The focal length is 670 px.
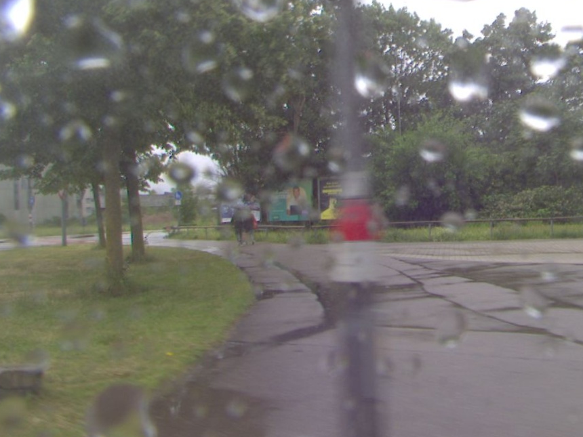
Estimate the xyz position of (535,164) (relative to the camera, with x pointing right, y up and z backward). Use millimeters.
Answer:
(14945, 3154, -39059)

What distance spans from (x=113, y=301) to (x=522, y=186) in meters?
31.0

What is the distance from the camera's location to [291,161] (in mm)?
43391

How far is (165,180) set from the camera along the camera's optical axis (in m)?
26.1

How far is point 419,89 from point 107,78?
165ft

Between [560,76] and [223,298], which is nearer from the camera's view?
[223,298]

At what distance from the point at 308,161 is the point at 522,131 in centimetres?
1444

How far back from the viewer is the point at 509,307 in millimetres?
8917

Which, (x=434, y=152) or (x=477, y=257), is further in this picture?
(x=434, y=152)

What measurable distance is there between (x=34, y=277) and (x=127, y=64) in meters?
8.32

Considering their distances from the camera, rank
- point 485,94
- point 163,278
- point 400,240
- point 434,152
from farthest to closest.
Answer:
point 485,94, point 434,152, point 163,278, point 400,240

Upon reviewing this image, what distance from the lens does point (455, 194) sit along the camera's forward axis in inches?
1397

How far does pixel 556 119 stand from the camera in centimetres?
3914

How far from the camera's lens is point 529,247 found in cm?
2076

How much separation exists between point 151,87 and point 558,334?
29.7 feet

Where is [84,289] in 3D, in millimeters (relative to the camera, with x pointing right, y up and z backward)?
(-3764, -1278, -13220)

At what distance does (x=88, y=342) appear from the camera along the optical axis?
27.1ft

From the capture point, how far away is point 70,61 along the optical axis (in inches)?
402

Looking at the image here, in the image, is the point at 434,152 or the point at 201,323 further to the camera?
the point at 434,152

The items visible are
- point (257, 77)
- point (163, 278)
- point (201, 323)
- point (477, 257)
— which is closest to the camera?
point (201, 323)

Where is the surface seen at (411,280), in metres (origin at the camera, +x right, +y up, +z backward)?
(0.43, -0.21, -2.32)

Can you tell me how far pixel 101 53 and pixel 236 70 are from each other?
2045mm

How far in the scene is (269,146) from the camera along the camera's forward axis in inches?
1768
